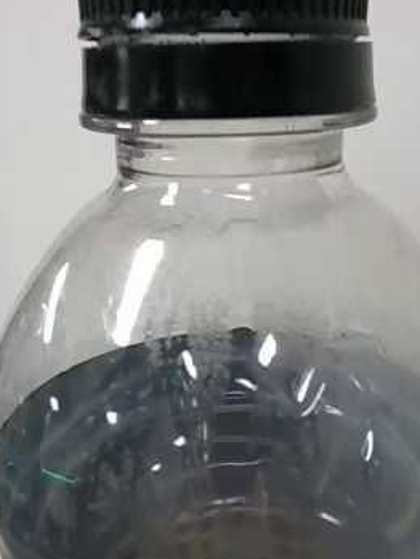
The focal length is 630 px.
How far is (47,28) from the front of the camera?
26.01 inches

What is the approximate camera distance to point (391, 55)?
39.4 cm

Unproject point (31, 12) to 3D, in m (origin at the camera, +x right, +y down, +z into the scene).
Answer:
(-0.180, -0.269, 0.674)

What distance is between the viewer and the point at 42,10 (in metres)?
0.659

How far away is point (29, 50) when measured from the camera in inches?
27.47

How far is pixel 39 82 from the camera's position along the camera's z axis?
2.307ft

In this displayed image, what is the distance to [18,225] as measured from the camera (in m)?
0.830

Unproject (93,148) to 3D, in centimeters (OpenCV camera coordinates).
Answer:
(-11.7, -13.1, 65.9)

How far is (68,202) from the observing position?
0.728 m

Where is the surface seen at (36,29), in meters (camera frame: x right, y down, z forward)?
(-0.177, -0.254, 0.679)

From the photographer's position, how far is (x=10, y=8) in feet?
2.303

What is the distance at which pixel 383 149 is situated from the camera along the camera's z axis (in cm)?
41.4
